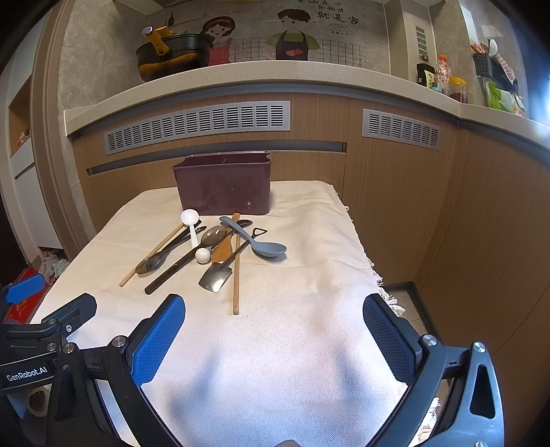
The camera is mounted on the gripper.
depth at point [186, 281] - 0.259 m
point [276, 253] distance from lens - 0.288 m
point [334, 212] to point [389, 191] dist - 0.314 m
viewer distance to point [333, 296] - 0.227 m
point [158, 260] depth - 0.286 m
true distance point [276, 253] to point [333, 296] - 0.099 m
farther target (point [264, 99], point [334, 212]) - point [264, 99]
